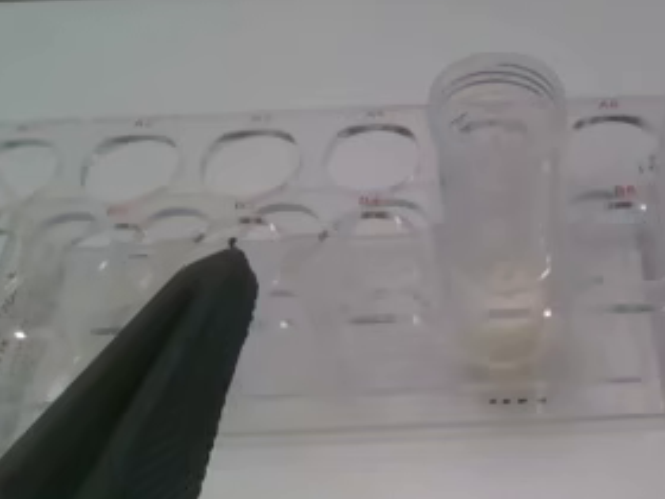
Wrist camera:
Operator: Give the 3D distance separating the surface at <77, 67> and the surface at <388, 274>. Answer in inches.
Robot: approx 8.7 inches
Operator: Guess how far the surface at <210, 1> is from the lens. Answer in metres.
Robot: Looks like 0.406 metres.
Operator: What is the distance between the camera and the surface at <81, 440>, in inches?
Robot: Roughly 3.5 inches from the viewpoint.
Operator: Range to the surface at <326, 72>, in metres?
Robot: The surface at <326, 72> sits about 0.363 metres away.
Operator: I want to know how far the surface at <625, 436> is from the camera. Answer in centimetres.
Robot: It's about 23.5 centimetres away.
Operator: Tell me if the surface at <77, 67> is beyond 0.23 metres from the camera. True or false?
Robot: True
